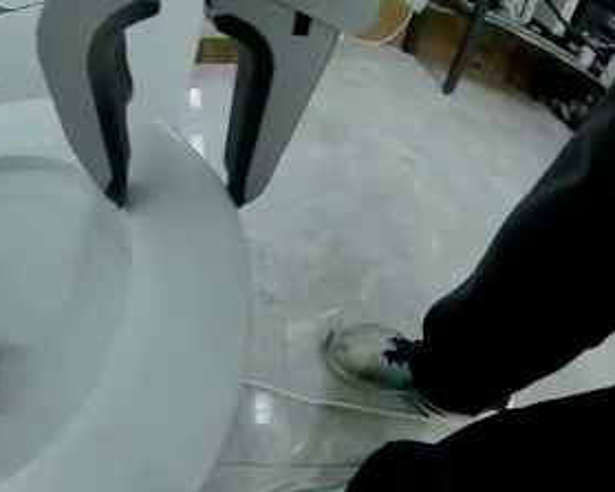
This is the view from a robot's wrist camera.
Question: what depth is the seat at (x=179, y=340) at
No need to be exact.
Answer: 13 cm

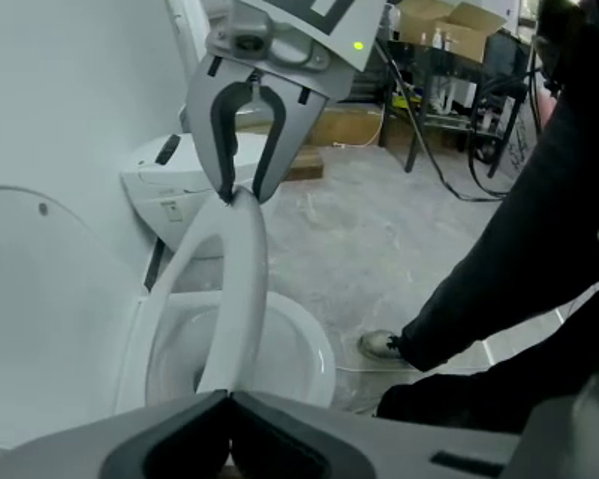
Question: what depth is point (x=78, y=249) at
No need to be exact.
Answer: 27 cm

